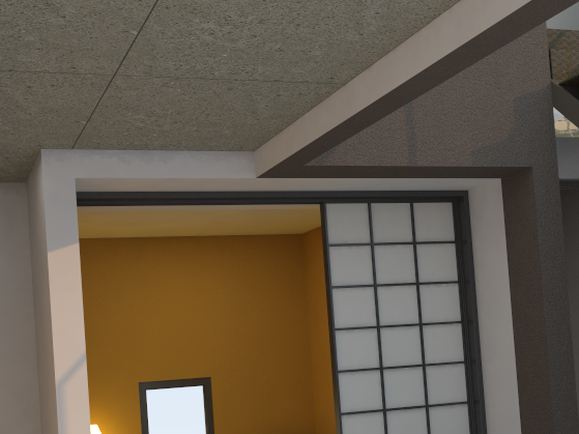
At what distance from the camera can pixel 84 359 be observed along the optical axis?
455 cm

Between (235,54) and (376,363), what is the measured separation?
273 centimetres

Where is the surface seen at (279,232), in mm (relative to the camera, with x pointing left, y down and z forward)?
(96, 145, 8373)

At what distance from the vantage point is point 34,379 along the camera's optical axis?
5.22 meters

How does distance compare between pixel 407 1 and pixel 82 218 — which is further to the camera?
pixel 82 218

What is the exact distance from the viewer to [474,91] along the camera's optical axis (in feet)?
17.4

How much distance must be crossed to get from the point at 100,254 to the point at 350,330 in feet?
9.90

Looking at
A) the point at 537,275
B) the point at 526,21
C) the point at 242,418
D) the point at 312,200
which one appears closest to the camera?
the point at 526,21

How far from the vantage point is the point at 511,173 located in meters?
5.51

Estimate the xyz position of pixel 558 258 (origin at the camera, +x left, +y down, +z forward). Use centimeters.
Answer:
(-155, 24, 533)

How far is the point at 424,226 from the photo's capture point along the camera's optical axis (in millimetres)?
5941

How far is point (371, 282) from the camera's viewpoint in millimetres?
5736

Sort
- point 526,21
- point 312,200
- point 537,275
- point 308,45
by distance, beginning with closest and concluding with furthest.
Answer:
point 526,21, point 308,45, point 537,275, point 312,200

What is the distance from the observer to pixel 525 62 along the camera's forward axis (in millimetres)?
5458

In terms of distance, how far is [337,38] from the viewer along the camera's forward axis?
343 cm

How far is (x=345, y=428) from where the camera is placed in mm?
5508

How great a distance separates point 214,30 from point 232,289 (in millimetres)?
5152

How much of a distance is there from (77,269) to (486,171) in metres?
2.40

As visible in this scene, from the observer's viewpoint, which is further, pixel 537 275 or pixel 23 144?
pixel 537 275

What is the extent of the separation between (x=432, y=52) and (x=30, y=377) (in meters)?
3.14

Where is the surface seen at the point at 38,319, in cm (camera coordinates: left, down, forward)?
(141, 57, 507)

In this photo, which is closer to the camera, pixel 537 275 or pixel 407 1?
pixel 407 1

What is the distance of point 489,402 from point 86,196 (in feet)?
9.13
